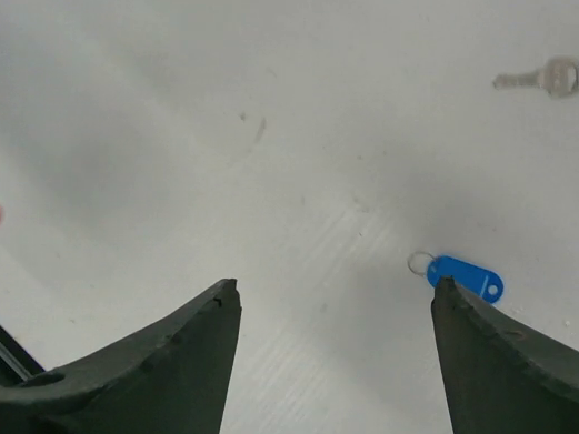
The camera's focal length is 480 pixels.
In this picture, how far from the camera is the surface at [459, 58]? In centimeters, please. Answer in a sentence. The surface at [459, 58] is at a depth of 30.5 centimeters.
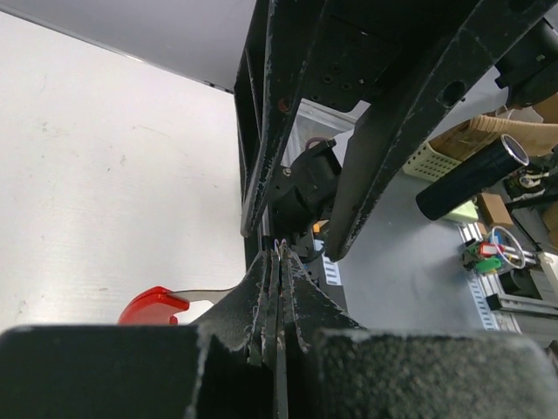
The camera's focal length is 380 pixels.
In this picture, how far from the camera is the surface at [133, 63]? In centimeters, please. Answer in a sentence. The surface at [133, 63] is at a depth of 59.2 centimeters.
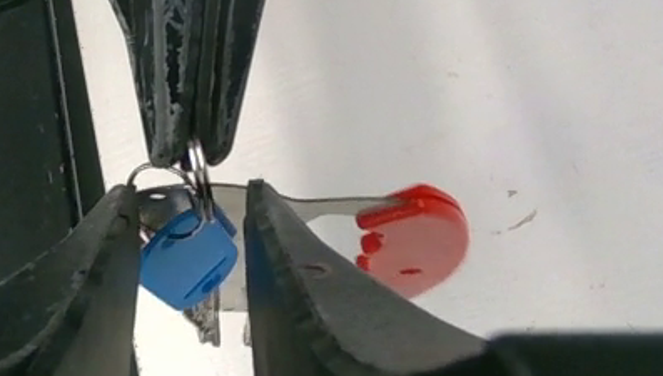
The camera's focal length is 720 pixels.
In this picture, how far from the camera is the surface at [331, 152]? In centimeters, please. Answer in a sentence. The surface at [331, 152] is at a depth of 44.5 centimeters.
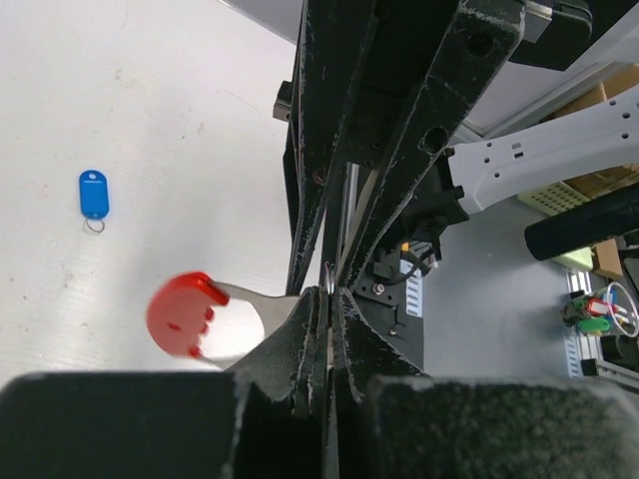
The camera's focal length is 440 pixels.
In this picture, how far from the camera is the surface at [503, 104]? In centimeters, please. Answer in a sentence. The surface at [503, 104] is at a depth of 75.9 centimeters.
